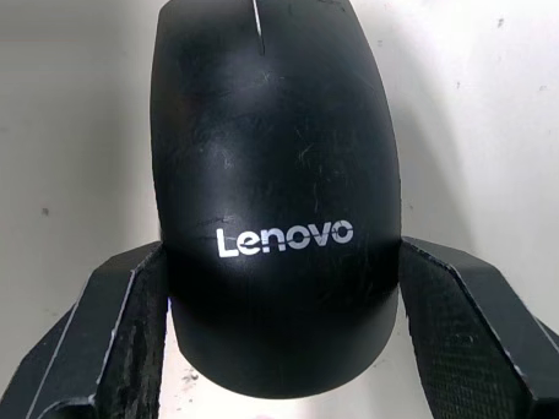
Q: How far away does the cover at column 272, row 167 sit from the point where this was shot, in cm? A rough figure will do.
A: about 9 centimetres
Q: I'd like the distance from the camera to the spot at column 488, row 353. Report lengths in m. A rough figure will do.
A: about 0.06 metres
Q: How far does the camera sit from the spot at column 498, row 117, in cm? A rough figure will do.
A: about 18 centimetres
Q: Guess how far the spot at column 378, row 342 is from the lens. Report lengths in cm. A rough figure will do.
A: about 10 centimetres
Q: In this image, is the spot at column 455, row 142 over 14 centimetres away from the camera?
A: yes
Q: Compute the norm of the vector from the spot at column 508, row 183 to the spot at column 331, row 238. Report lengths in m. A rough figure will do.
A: about 0.11 metres
